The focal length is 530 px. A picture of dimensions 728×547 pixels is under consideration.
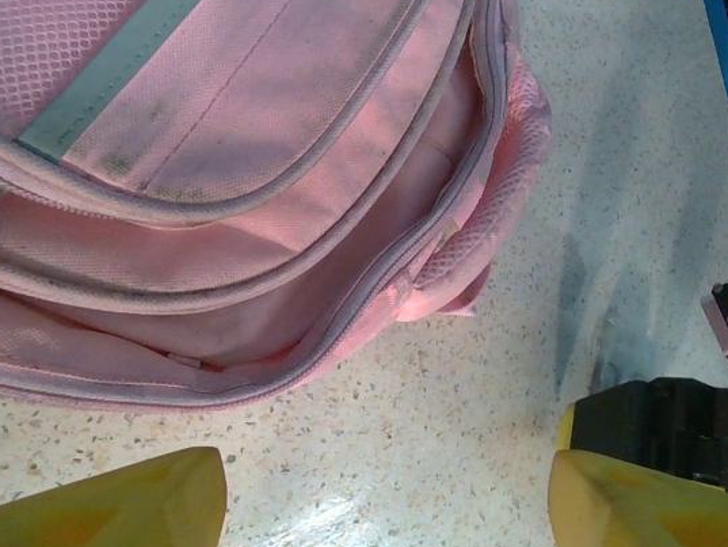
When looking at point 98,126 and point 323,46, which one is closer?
point 98,126

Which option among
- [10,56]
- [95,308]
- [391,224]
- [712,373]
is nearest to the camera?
[10,56]

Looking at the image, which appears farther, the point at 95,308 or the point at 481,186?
the point at 481,186

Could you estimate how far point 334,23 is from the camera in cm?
16.7

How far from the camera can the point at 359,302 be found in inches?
6.94

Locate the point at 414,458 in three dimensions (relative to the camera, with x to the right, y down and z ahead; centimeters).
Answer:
(2.5, 9.1, 25.7)

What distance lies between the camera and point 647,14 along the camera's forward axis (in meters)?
0.45

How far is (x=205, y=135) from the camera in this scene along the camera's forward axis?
0.475 ft

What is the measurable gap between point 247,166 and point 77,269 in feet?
0.17

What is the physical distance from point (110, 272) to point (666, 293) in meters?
0.39

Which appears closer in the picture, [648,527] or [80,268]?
[648,527]

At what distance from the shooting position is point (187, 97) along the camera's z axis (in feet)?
0.46

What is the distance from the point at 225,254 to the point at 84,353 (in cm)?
4.8

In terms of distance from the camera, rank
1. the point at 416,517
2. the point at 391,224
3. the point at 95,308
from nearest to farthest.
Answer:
the point at 95,308 → the point at 391,224 → the point at 416,517

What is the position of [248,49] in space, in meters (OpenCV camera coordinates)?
(-0.032, -0.063, 0.150)

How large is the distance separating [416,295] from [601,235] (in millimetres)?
221

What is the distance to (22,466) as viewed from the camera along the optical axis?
0.18m

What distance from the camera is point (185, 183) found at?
14.3 centimetres

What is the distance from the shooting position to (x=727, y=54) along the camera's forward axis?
0.52m

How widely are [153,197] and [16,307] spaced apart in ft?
0.16

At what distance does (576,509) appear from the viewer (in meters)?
0.08

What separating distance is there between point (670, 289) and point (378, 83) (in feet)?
1.09

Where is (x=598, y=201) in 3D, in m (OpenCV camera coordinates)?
(0.166, -0.051, 0.368)
